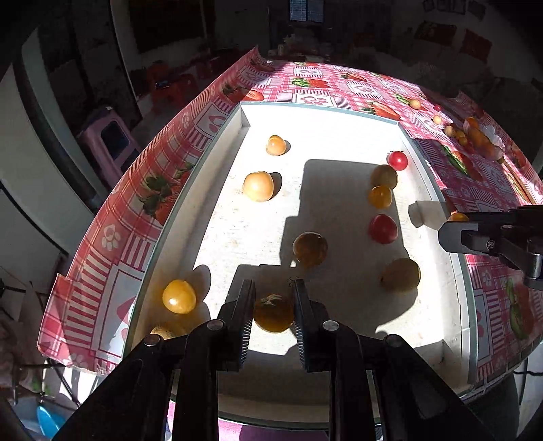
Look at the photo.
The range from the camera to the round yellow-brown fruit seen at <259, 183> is 0.156m.
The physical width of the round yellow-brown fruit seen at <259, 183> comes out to 0.024m.
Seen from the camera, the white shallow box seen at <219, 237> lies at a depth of 0.154m.
